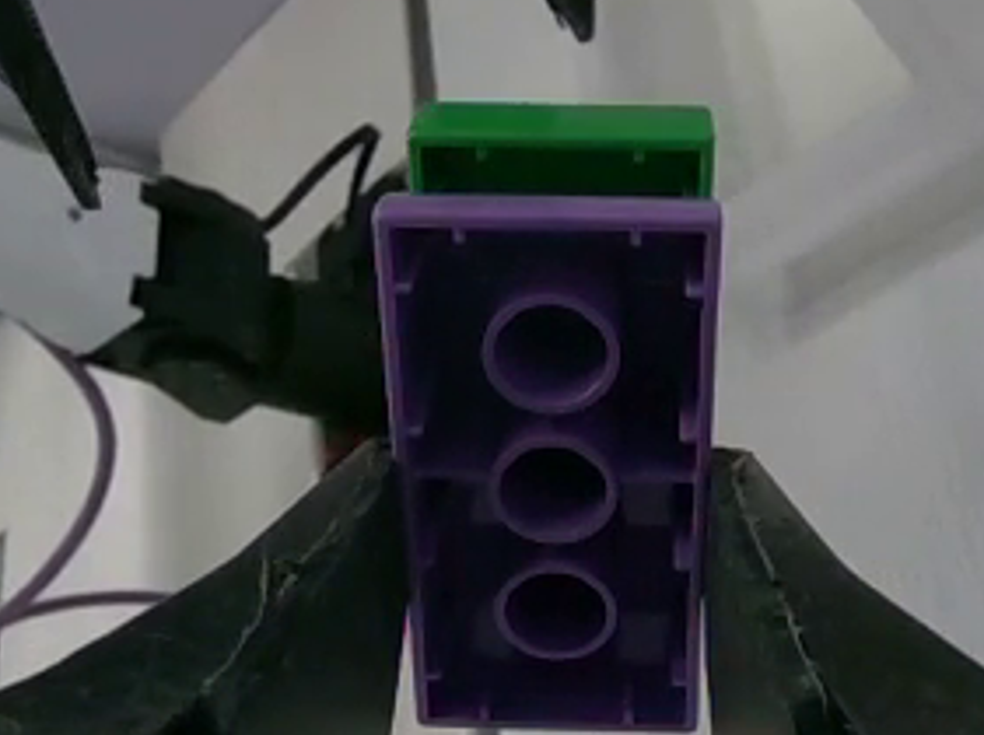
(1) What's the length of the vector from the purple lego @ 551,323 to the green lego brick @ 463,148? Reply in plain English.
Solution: Approximately 2.0 cm.
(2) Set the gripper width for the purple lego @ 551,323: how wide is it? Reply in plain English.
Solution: Probably around 3.0 cm.
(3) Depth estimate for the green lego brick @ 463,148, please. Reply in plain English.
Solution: It's 13.7 cm away.
